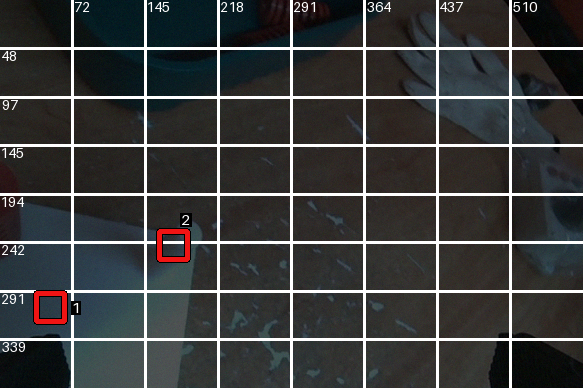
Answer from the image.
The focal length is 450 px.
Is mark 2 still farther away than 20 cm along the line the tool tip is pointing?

No

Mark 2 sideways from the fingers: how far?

Left 4.4 cm

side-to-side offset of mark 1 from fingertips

Left 10.5 cm

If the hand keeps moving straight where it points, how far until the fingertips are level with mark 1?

8.9 cm

